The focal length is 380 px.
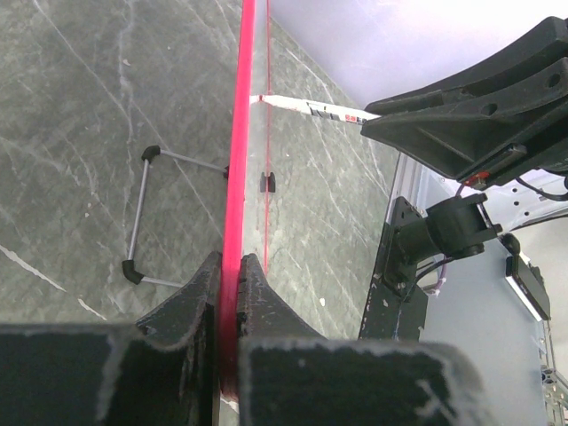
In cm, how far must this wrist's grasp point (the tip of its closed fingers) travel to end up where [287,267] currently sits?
34.3

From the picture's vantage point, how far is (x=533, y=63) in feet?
0.796

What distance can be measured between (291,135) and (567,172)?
1.237 ft

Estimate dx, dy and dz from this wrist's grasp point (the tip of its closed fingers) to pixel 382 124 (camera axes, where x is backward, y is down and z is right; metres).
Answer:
(-0.130, -0.081, 0.088)

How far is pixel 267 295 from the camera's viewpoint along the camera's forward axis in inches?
3.94

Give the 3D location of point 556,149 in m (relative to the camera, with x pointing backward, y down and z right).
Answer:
(-0.245, -0.038, 0.164)

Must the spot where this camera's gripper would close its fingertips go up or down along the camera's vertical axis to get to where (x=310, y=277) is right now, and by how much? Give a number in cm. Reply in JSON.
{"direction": "down", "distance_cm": 6.6}

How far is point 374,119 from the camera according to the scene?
0.919 ft

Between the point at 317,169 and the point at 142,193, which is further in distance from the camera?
the point at 317,169

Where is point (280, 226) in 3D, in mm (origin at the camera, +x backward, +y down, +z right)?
(-504, 18, -6)

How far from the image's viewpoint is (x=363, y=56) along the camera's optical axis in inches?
29.93

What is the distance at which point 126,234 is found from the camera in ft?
1.188

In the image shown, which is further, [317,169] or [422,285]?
[422,285]

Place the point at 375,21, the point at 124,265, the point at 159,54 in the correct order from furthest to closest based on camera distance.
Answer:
the point at 375,21
the point at 159,54
the point at 124,265

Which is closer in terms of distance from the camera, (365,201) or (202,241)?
(202,241)

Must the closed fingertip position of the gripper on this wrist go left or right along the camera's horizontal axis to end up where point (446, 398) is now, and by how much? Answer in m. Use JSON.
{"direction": "right", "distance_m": 0.033}

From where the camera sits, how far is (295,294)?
18.87 inches

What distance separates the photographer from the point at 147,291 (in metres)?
0.355

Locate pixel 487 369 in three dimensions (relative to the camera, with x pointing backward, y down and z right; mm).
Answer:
(-704, 277, 359)

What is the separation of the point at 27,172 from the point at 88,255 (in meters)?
0.091

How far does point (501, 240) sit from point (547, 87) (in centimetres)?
85.5

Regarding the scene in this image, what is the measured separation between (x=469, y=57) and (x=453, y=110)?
0.544 m

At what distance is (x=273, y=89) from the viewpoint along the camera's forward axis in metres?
0.611

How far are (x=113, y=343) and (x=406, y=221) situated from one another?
2.325 feet

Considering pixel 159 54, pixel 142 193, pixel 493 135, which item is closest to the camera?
pixel 493 135

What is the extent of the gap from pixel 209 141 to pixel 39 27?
0.218m

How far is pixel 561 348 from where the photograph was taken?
99.0 centimetres
